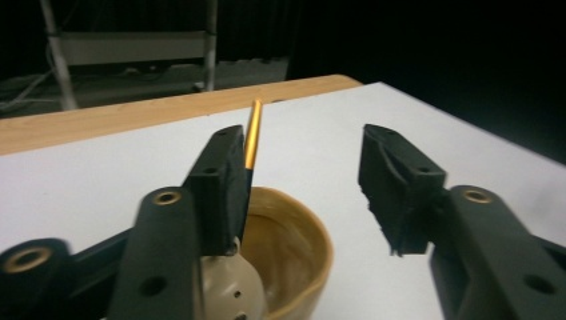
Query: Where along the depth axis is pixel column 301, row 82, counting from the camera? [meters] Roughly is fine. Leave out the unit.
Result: 0.57
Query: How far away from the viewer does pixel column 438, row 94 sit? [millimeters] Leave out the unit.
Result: 893
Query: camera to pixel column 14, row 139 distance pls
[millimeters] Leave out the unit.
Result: 285
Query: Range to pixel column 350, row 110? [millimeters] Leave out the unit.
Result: 460
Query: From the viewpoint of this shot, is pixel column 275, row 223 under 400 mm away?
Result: yep
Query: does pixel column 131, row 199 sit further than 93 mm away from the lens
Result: yep
